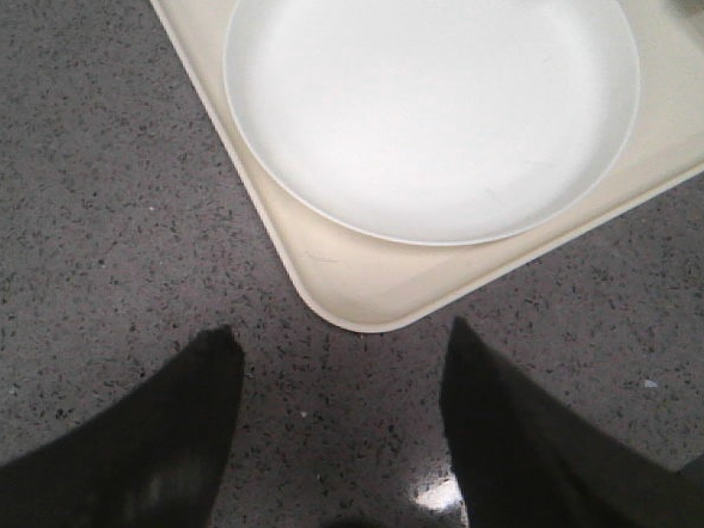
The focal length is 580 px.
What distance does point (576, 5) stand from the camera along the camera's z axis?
0.937 feet

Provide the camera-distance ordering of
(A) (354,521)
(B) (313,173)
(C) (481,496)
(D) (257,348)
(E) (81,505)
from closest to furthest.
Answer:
(E) (81,505), (C) (481,496), (A) (354,521), (D) (257,348), (B) (313,173)

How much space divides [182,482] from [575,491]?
0.054m

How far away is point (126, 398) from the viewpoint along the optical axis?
87 millimetres

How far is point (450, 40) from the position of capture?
11.24 inches

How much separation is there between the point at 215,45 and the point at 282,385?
0.168 m

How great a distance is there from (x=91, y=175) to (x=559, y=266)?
0.687ft

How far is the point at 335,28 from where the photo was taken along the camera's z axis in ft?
0.943

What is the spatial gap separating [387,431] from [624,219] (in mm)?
137

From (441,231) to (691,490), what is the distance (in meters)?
0.183

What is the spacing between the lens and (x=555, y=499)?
0.250 feet

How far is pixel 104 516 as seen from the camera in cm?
6.7

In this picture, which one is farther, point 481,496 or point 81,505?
point 481,496

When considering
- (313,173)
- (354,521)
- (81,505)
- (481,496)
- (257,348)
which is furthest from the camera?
(313,173)

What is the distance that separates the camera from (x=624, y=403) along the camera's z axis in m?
0.232

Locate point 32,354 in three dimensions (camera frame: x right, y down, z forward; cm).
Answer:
(-12.7, 3.6, 23.6)

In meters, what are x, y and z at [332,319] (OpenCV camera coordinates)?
(-0.008, 0.022, 0.235)

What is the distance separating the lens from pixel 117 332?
23.9 cm

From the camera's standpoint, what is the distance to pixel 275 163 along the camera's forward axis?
255 mm

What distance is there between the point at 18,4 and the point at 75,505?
31.2 centimetres

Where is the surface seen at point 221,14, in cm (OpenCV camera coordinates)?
(-6.6, -12.5, 29.1)

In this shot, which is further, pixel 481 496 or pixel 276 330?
pixel 276 330

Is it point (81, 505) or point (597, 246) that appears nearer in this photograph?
point (81, 505)
